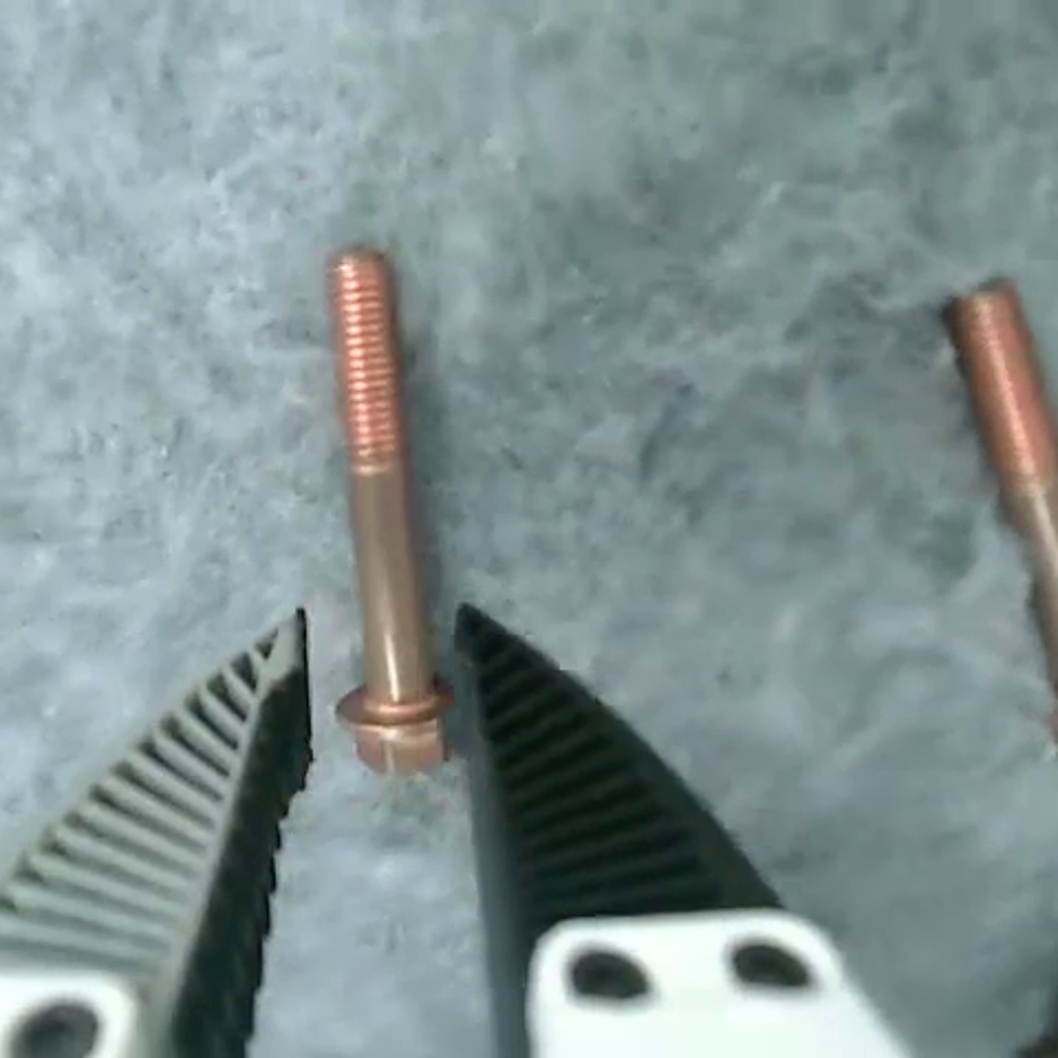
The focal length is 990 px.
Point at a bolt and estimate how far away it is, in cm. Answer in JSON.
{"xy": [382, 508], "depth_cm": 13.8}
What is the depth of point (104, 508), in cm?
14.7
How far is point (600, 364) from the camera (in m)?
0.139
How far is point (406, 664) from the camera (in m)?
0.136
